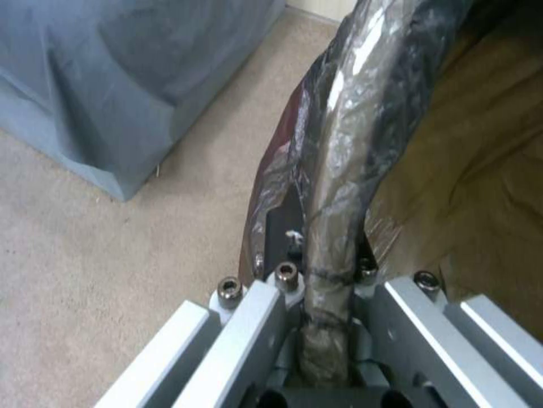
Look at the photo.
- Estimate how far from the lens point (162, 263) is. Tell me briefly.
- 0.482 metres or so.
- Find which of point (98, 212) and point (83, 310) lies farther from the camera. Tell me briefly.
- point (98, 212)
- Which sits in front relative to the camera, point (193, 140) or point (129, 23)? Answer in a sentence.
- Point (129, 23) is closer.
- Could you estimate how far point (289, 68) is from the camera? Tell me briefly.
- Depth: 0.780 metres.
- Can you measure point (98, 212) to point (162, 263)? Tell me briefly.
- Roughly 0.158 metres.
